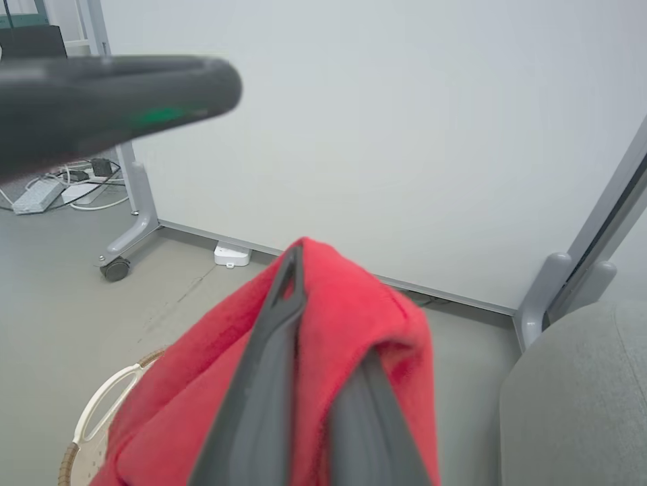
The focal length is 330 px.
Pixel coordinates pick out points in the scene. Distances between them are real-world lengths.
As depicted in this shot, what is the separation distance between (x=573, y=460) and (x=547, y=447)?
0.045 m

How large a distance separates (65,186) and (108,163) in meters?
0.164

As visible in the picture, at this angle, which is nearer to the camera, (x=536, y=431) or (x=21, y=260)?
(x=536, y=431)

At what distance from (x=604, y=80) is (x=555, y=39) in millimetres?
94

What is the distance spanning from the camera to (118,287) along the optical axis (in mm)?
778

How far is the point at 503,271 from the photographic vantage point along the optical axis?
674 millimetres

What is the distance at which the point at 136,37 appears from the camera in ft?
2.036

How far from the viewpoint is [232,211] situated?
0.795m

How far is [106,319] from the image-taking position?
2.297 feet

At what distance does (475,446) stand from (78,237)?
3.594ft

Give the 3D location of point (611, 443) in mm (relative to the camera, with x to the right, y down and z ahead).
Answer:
(244, 170, 273)

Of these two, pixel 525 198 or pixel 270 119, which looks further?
pixel 270 119

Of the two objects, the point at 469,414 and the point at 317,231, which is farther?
the point at 317,231

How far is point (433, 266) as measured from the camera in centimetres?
71.6

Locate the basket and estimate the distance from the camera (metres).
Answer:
[87,418], 0.385 metres

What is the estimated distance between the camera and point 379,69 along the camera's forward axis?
0.535m

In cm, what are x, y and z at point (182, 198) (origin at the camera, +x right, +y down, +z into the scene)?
(-35.9, -11.2, 82.1)

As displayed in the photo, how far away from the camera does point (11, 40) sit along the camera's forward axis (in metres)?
1.272
